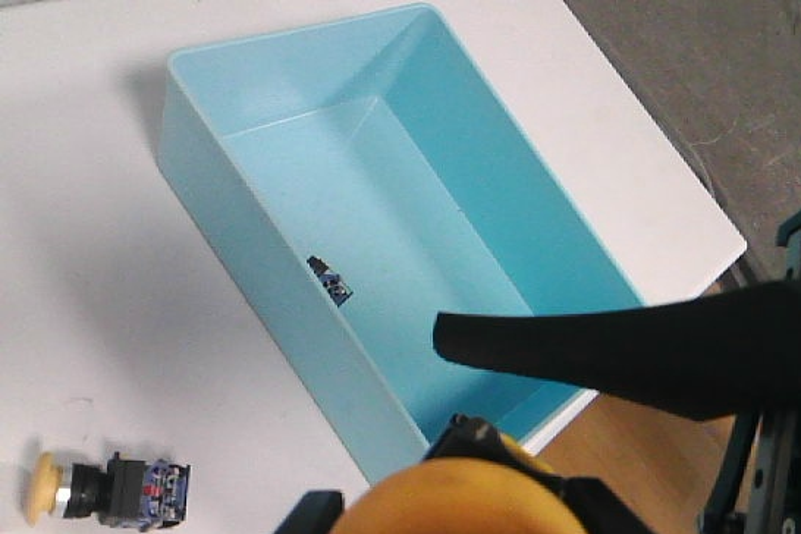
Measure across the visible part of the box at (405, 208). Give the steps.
Actual size ≈ 25.1 cm
Endpoints: (256, 310), (520, 132)
Size in pixels = sqrt((520 - 256)^2 + (310 - 132)^2) = 318 px
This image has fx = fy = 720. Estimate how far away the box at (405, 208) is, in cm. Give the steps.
Distance from the camera = focal length * actual size / size in pixels = 720 * 25.1 / 318 = 56.8 cm
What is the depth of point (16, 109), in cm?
47.6
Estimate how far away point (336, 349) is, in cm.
45.3
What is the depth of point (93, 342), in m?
0.45
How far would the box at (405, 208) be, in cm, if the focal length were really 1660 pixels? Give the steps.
Distance from the camera = focal length * actual size / size in pixels = 1660 * 25.1 / 318 = 131.0 cm
